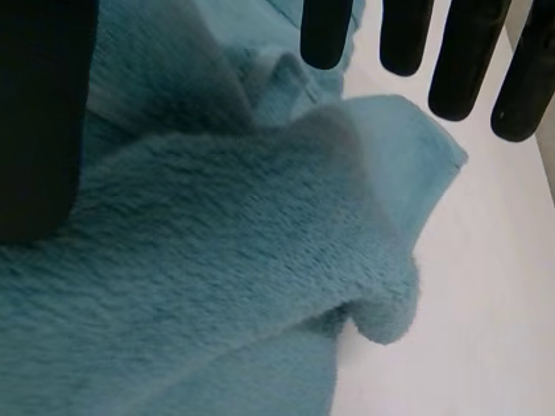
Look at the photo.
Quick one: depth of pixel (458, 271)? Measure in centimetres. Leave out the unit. 39.1
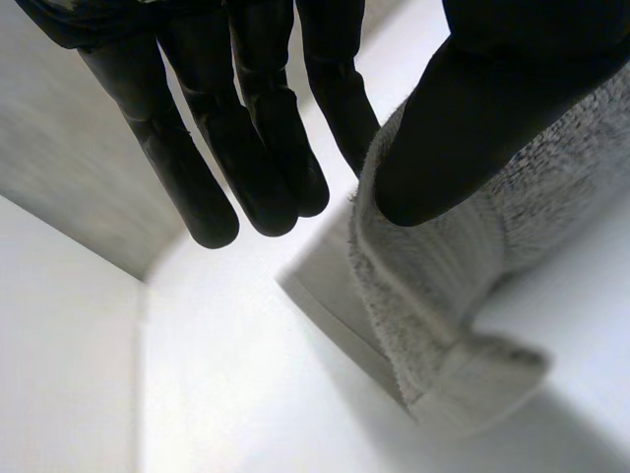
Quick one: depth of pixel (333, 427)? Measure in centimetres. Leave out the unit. 27.7
